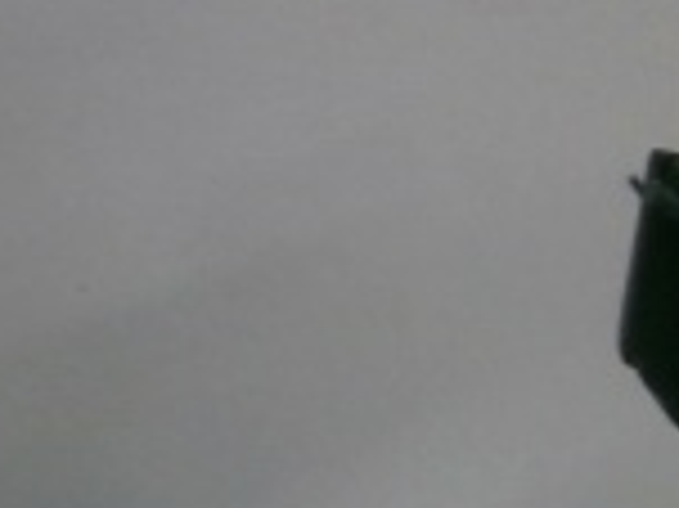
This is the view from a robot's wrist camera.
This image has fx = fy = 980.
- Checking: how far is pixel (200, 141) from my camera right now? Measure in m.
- 0.186 m
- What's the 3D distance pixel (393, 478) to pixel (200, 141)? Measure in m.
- 0.069 m
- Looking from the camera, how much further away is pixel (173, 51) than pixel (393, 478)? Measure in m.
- 0.028 m
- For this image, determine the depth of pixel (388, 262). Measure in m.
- 0.186 m
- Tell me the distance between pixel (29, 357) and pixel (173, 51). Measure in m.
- 0.072 m
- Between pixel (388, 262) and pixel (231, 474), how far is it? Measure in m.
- 0.050 m
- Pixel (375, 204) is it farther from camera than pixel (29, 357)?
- Yes
